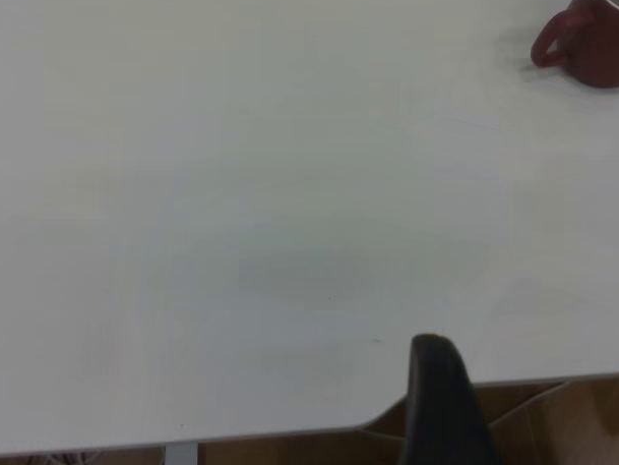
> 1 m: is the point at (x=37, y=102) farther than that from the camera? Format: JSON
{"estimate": false}
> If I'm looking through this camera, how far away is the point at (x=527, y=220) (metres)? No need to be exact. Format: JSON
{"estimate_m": 0.52}
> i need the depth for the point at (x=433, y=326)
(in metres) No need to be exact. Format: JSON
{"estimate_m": 0.48}
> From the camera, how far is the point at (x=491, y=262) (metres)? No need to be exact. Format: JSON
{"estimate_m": 0.50}
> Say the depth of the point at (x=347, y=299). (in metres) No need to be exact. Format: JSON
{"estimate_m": 0.49}
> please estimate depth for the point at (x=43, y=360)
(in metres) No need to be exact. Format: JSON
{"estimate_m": 0.47}
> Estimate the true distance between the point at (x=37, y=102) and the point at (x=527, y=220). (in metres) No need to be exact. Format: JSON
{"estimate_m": 0.45}
